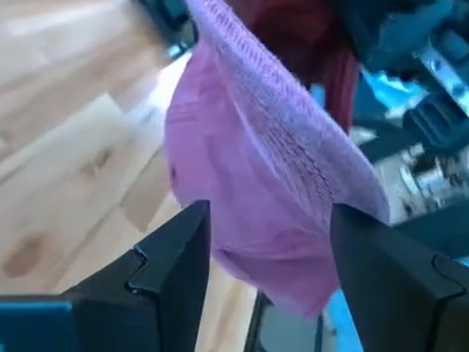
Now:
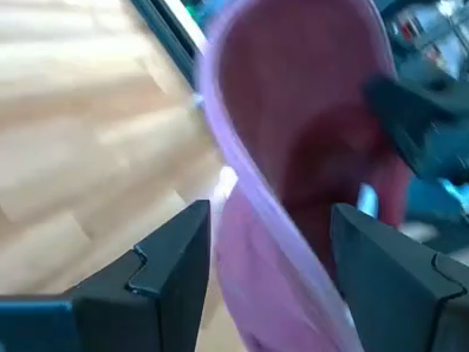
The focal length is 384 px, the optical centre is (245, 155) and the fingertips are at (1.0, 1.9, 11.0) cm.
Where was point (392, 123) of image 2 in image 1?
[348, 8]
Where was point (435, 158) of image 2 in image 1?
[386, 49]
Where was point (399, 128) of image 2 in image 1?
[355, 14]
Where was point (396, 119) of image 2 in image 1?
[352, 4]
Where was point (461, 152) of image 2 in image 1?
[414, 43]
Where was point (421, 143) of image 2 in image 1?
[374, 32]
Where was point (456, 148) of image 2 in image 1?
[410, 37]
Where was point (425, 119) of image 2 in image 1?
[382, 5]
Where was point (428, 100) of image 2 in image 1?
out of view
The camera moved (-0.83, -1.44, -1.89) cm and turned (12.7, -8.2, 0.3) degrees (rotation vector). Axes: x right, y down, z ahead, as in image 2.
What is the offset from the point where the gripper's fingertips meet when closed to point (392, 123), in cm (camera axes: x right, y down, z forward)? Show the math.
Same point in image 1: (348, 8)
Lens distortion: small
Corrected for the turn = (348, 8) rotated by (-12.7, 8.2, -0.3) degrees = (401, 94)
Parallax in y = 94 - 123 = -29 px
Pixels from centre = 94 - 155 = -61 px
Depth = (focal length * move down - pixels from centre * move ahead) / parallax = (384 * (-1.44) - (-61) * (-1.89)) / (-29) = (-552.96 - 115.29) / (-29) = -668.25 / (-29) = 23.0 cm
Right of the camera = (x - centre x) * depth / focal length = (392 - 245) * 23.0 / 384 = 8.8 cm
Down from the camera = (y - centre y) * depth / focal length = (123 - 155) * 23.0 / 384 = -1.9 cm
Offset = (right, down, depth) - fingertips = (8.8, -1.9, 23.0) - (1.0, 1.9, 11.0) = (7.8, -3.8, 12.0) cm
Between the fingers? no
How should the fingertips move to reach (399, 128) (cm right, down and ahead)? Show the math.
Same point in image 1: (355, 14)
Lens distortion: small
Corrected for the turn = (355, 14) rotated by (-12.7, 8.2, -0.3) degrees = (409, 99)
Parallax in y = 99 - 128 = -29 px
Pixels from centre = 99 - 155 = -56 px
Depth = (focal length * move down - pixels from centre * move ahead) / parallax = (384 * (-1.44) - (-56) * (-1.89)) / (-29) = (-552.96 - 105.84) / (-29) = -658.8 / (-29) = 22.7 cm
Right of the camera = (x - centre x) * depth / focal length = (399 - 245) * 22.7 / 384 = 9.1 cm
Down from the camera = (y - centre y) * depth / focal length = (128 - 155) * 22.7 / 384 = -1.6 cm
Offset = (right, down, depth) - fingertips = (9.1, -1.6, 22.7) - (1.0, 1.9, 11.0) = (8.1, -3.5, 11.7) cm
Between the fingers? no
